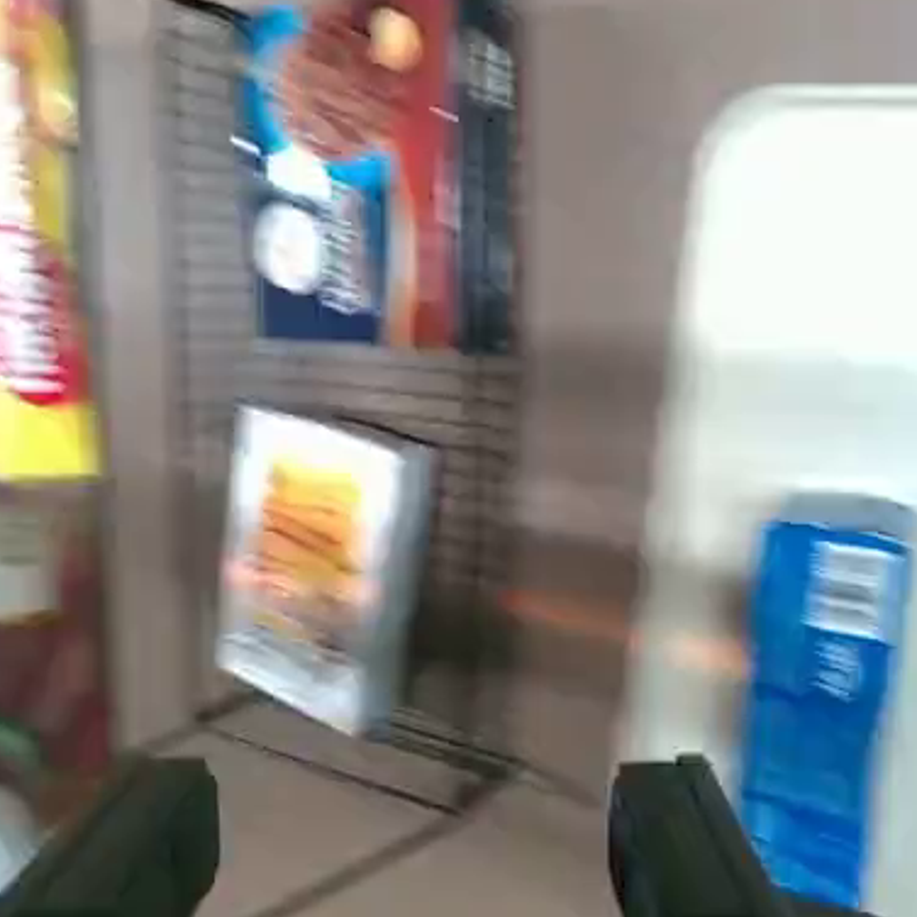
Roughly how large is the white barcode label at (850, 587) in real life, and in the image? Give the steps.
Actual size ≈ 3.4 cm
Endpoints: (845, 633), (856, 546)
Apparent size = sqrt((856 - 845)^2 + (633 - 546)^2) = 88 px
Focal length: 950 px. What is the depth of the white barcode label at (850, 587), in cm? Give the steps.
Depth = focal length * actual size / apparent size = 950 * 3.4 / 88 = 36.7 cm
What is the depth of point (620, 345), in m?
0.443
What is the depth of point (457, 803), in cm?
53.5
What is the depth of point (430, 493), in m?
0.502
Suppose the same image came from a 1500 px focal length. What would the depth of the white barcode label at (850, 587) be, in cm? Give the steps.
Depth = focal length * actual size / apparent size = 1500 * 3.4 / 88 = 58.0 cm
